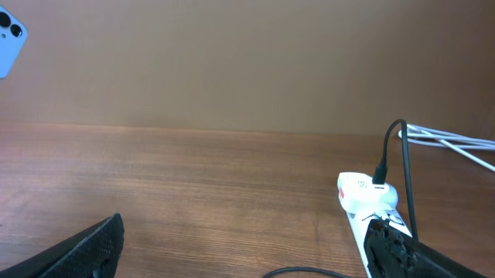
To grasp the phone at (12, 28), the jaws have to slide left.
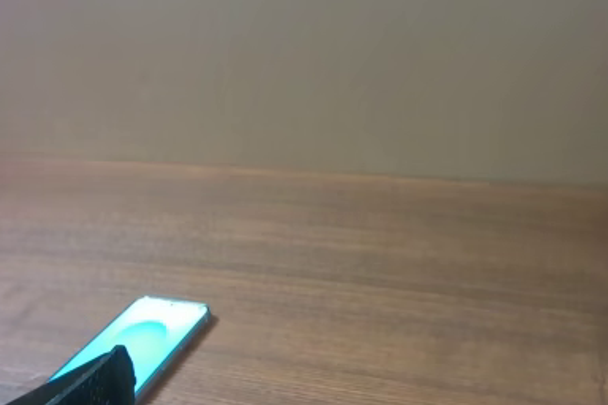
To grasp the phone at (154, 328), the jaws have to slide left.
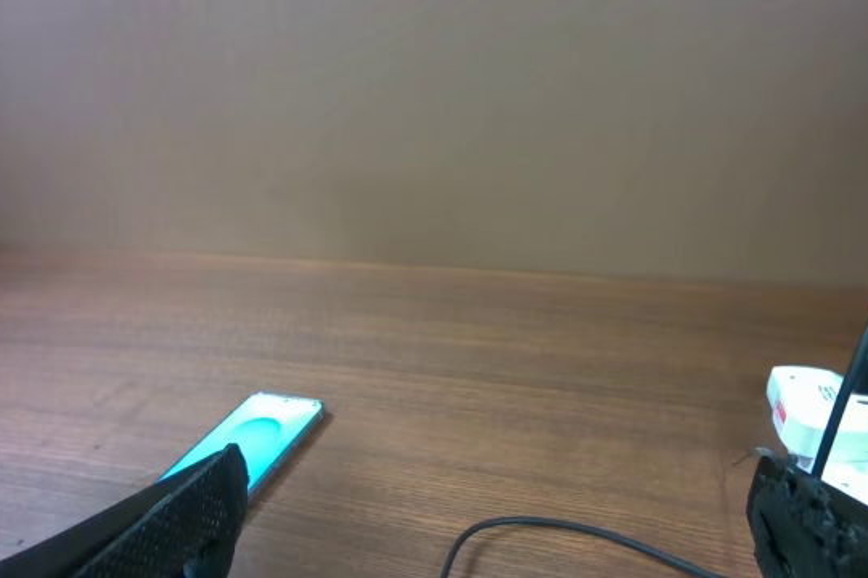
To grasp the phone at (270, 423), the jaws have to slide left.
